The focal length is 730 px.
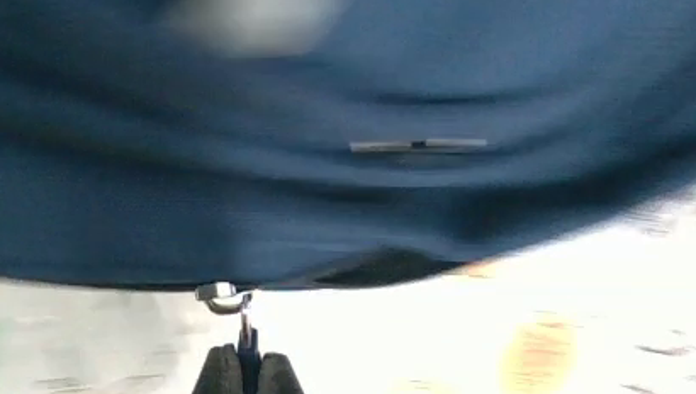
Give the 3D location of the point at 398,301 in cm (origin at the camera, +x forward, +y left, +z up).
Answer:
(18.4, -1.2, -2.6)

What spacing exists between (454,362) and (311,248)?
0.06 m

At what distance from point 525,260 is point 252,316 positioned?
0.242 ft

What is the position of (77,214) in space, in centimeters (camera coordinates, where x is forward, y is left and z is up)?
(14.7, 5.6, -0.4)

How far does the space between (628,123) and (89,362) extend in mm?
142

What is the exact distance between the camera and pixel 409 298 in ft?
0.61

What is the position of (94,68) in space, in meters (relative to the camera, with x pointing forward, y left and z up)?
(0.141, 0.050, 0.025)

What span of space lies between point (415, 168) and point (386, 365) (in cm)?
5.1

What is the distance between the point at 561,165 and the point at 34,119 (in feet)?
0.40

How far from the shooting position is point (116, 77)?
14.4 cm

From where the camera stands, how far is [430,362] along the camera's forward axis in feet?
0.62

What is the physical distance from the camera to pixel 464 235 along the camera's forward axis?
17.8 centimetres

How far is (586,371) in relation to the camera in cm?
20.8

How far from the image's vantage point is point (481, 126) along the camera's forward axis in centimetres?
17.5

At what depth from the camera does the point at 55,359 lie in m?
0.15

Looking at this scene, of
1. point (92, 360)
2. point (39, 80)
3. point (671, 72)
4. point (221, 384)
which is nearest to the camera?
point (221, 384)

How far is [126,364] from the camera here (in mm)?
161

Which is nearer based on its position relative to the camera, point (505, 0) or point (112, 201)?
point (112, 201)

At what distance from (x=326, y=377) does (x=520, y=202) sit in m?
0.06

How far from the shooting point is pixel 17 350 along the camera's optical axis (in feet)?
0.50

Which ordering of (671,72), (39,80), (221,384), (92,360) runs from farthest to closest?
(671,72), (92,360), (39,80), (221,384)

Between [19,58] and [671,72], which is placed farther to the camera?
[671,72]
